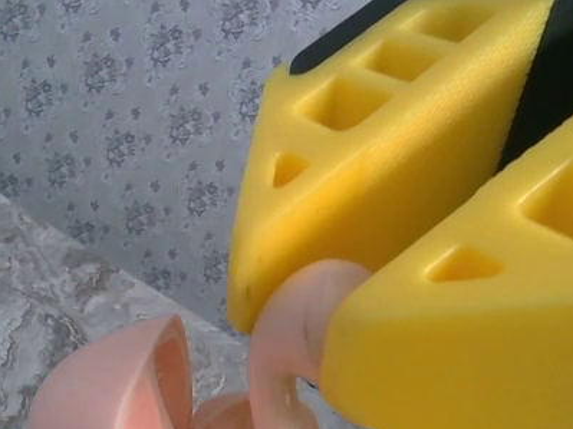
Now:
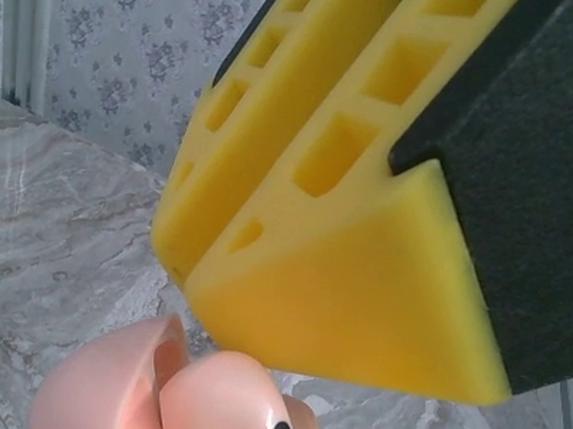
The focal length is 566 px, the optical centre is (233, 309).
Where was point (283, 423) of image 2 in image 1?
moved
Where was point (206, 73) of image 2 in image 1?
[83, 118]
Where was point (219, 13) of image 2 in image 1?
[102, 64]
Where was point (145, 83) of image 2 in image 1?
[19, 116]
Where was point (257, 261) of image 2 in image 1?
moved
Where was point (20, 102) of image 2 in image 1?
out of view
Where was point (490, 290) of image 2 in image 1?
moved
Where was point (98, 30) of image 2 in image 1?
out of view
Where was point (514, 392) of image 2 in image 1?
moved
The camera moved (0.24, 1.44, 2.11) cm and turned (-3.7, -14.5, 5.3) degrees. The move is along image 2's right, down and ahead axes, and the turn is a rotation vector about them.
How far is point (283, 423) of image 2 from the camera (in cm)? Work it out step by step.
Same point in image 1: it moved, so can't triangulate
Estimated depth ~ 7.2 cm
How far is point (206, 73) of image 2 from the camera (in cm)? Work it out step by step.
Same point in image 1: (83, 118)
Lens distortion: small
Corrected for the turn = (83, 118) rotated by (3.7, 14.5, -5.3) degrees = (210, 92)
Parallax in y = 92 - 73 = 19 px
Pixels from centre = 92 - 309 = -217 px
Depth = (focal length * move down - pixels from centre * move ahead) / parallax = (566 * 1.44 - (-217) * 2.11) / 19 = (815.04 - (-457.87)) / 19 = 1272.91 / 19 = 67.0 cm
